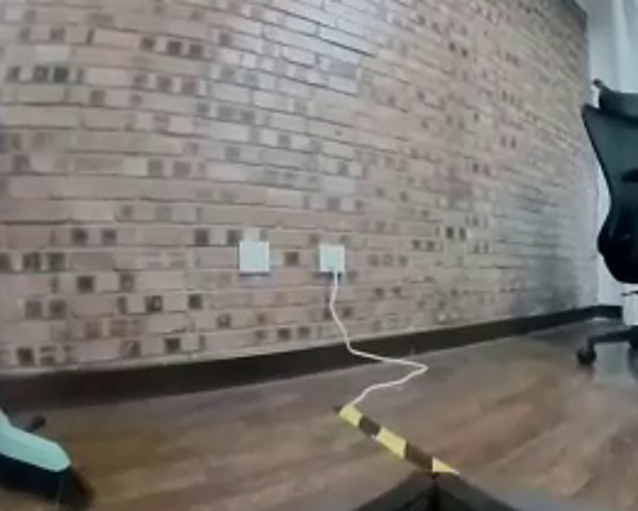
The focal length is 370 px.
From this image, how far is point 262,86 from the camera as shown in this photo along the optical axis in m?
1.19

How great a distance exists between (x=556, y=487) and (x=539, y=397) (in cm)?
44.4

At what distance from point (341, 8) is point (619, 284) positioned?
90.04 inches

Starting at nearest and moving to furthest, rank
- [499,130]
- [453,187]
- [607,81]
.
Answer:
[453,187]
[499,130]
[607,81]

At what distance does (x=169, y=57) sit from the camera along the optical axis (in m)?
1.07

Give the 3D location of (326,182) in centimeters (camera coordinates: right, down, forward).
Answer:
(2.0, -24.8, 126.9)

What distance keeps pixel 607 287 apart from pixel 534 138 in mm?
1183

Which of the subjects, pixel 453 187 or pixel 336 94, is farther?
pixel 453 187

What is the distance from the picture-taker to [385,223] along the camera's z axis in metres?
1.36

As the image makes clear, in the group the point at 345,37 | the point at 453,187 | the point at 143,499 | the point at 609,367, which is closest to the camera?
the point at 143,499

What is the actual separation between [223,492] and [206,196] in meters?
0.80

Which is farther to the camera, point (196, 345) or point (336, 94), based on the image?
point (336, 94)

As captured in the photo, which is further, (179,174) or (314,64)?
(314,64)

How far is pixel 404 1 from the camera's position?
1.42 meters

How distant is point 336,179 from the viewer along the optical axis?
1285 millimetres

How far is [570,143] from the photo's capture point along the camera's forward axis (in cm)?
192.3

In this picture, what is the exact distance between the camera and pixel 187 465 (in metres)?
0.66

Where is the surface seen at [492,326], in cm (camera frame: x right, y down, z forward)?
(80.1, 33.2, 157.0)

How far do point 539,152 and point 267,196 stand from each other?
1.52 metres

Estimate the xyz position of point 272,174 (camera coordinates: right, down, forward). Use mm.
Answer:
(-150, -253, 1197)

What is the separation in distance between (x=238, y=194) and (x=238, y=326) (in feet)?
1.29

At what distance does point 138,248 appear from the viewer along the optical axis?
104.3 cm

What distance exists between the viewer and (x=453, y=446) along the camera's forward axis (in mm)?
639
